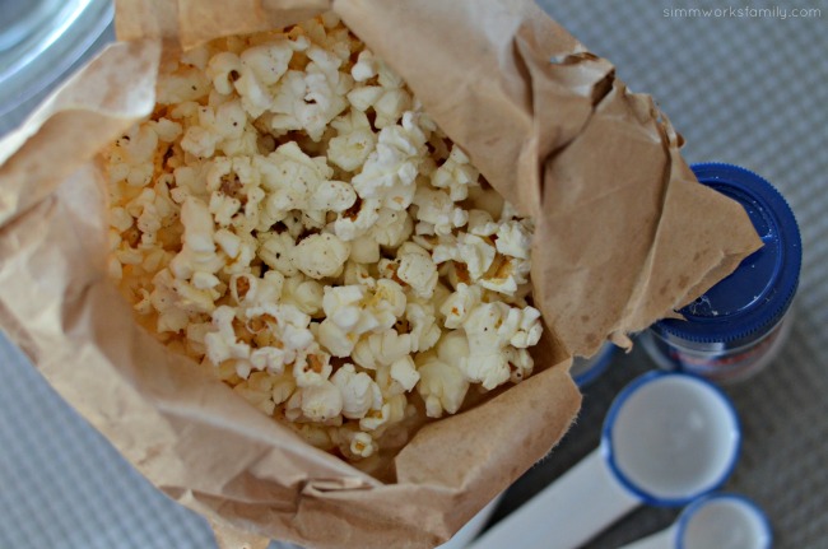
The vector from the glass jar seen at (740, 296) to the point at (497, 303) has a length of 84 millimeters.
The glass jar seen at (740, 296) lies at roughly 523 millimeters from the camera.
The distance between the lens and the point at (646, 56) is 619 millimeters.
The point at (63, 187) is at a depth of 457 millimeters.
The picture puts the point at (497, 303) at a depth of 497 millimeters.
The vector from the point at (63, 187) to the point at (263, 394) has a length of 88 millimeters.
